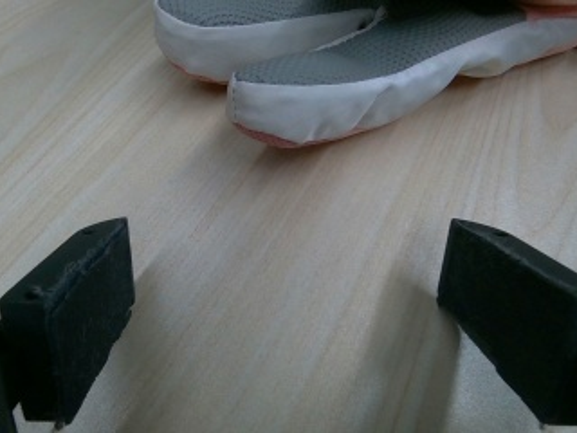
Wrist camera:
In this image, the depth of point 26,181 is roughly 114 millimetres.
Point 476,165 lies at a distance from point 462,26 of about 42 millimetres.
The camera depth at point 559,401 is 64 millimetres.
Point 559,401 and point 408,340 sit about 40 millimetres from each other.
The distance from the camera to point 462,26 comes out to 123 millimetres.
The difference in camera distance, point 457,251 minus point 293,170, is -38 millimetres.
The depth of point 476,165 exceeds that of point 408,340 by 28 millimetres.
